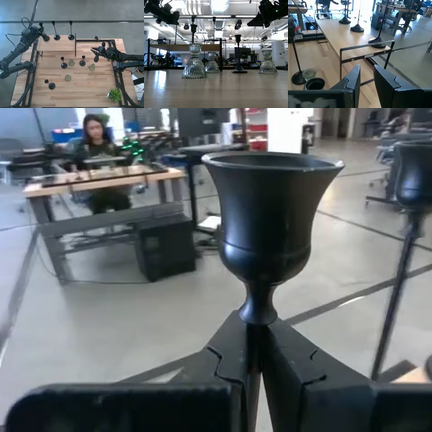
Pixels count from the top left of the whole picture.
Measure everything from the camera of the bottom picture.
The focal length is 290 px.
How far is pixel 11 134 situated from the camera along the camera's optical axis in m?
4.656

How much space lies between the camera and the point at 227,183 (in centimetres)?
7.3

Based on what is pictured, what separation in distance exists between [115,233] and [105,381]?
1536 mm

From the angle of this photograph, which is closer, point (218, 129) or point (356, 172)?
point (218, 129)

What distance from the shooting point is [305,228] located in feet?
0.253

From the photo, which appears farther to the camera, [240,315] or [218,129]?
[218,129]

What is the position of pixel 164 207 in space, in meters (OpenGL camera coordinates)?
(-0.450, 0.547, -2.578)

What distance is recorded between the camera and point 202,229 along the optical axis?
3.231m

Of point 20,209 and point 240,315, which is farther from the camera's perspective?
point 20,209

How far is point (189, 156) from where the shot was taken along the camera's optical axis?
9.621ft

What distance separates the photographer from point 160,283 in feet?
8.288

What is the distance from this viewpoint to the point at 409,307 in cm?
199.2

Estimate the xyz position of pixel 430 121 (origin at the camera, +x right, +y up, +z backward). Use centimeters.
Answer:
(251.9, 174.8, -330.7)

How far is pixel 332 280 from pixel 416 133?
2.412 meters

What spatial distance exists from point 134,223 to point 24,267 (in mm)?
1420

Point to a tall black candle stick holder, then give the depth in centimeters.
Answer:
(268, 215), 7.2 centimeters

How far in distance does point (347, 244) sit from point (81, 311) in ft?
8.450

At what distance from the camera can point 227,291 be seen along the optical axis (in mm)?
2355
